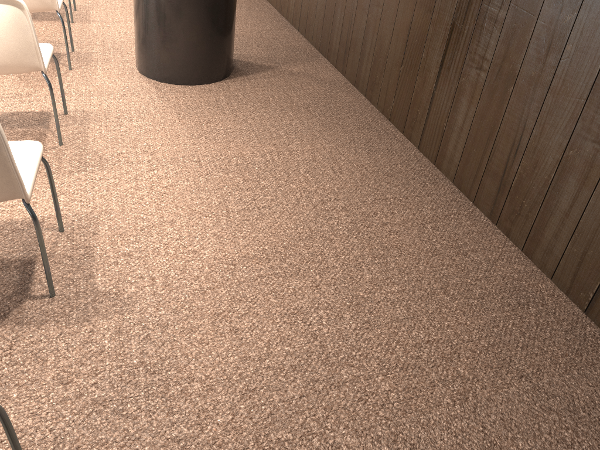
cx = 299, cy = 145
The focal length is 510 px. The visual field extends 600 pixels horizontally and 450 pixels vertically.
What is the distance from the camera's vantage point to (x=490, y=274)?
2.52 meters

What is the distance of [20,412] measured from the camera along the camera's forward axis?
1657mm

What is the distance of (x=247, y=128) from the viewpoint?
3.54 metres

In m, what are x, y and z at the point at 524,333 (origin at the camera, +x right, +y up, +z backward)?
(0.97, -0.81, -2.21)

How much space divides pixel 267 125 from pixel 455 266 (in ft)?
5.38

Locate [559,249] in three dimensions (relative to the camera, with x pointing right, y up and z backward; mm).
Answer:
(1249, -501, -2468)

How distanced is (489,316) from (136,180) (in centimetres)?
192

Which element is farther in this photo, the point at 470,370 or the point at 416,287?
the point at 416,287

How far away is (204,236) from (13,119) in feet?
5.44

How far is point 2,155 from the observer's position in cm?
171

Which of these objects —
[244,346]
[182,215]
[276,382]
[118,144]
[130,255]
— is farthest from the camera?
[118,144]

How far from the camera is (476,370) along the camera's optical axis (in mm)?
2015

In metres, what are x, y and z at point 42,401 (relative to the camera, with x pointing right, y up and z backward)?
(-0.85, -0.84, -1.70)

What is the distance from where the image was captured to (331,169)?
3.19m

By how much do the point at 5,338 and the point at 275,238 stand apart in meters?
1.20

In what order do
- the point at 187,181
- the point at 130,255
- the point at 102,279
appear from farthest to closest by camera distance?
1. the point at 187,181
2. the point at 130,255
3. the point at 102,279

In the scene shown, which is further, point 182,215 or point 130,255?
point 182,215

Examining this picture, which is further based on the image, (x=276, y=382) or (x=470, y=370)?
(x=470, y=370)

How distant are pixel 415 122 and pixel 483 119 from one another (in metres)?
0.69

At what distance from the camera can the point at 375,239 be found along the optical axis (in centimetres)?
264

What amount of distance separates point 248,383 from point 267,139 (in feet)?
5.95

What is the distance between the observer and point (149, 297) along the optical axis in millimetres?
2135

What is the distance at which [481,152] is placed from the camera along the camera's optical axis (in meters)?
2.95
